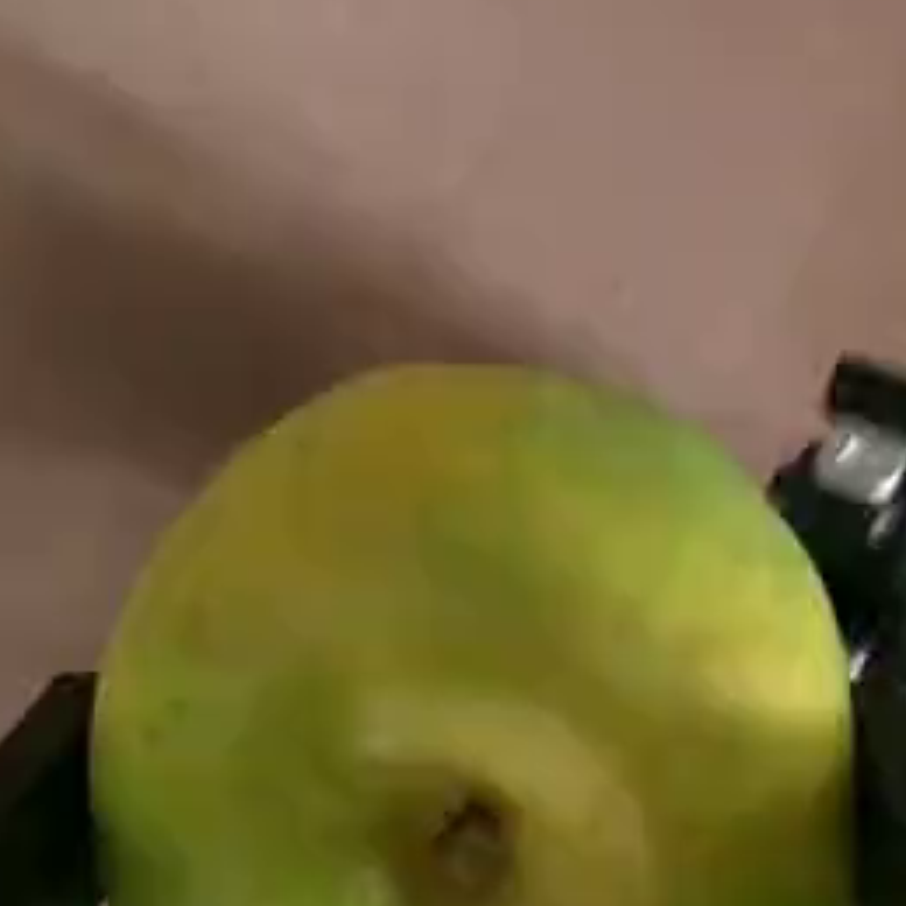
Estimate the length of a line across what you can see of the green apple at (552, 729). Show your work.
Real size ~ 7.1 cm
Opposite edges: (96, 729), (848, 729)
Apparent size = 848 - 96 = 752 px
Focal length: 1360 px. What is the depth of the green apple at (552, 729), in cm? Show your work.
Distance from the camera = focal length * real size / apparent size = 1360 * 7.1 / 752 = 12.8 cm
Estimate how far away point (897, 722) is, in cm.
13.0
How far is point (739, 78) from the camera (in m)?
0.62
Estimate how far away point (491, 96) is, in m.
0.54
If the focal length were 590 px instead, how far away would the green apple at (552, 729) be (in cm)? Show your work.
Distance from the camera = focal length * real size / apparent size = 590 * 7.1 / 752 = 5.6 cm
